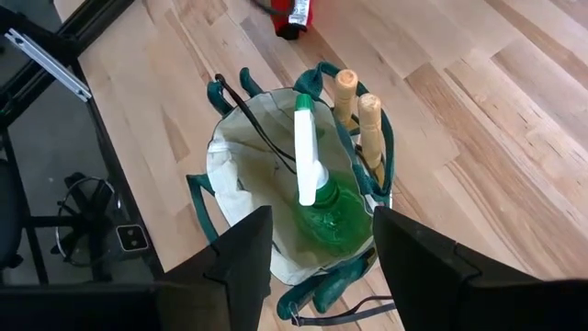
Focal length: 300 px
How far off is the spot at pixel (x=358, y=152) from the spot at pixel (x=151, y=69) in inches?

18.4 inches

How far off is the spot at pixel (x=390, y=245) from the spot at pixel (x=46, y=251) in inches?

89.8 inches

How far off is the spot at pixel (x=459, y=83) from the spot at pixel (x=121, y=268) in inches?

67.5 inches

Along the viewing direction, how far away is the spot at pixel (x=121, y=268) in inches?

59.4 inches

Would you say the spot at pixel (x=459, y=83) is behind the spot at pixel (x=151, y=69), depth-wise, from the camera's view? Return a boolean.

False

